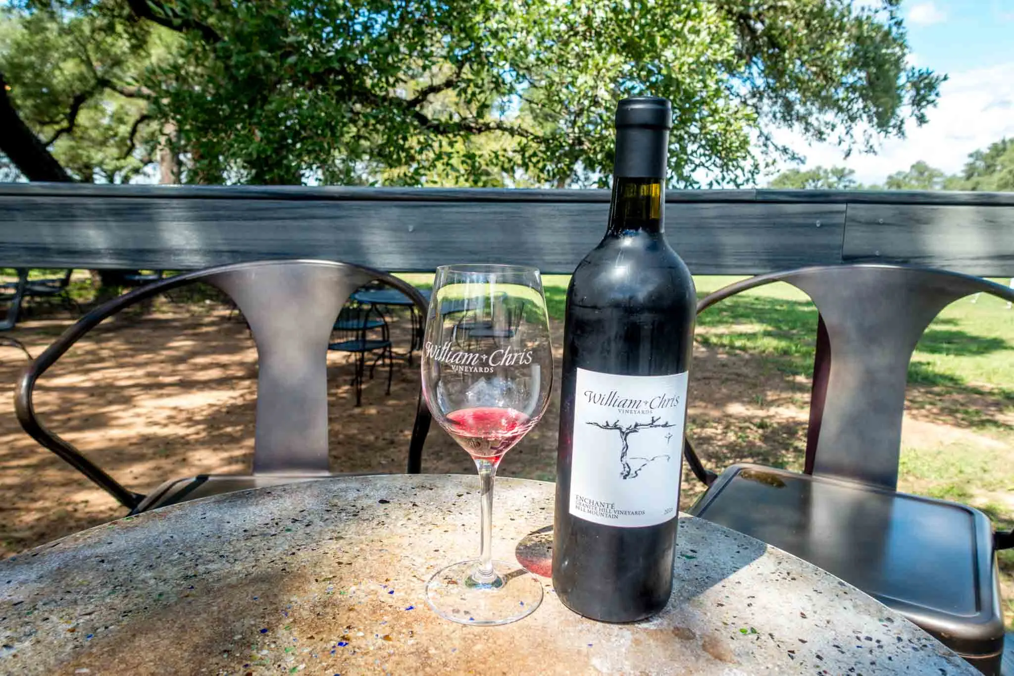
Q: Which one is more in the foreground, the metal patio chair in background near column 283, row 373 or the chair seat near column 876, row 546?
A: the chair seat
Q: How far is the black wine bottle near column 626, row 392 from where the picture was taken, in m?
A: 0.422 metres
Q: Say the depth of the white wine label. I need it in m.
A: 0.425 metres
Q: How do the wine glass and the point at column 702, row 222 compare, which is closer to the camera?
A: the wine glass
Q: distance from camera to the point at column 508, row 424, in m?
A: 0.472 metres
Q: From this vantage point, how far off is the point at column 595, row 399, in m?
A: 0.430 metres
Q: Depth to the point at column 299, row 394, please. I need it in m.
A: 0.982 metres
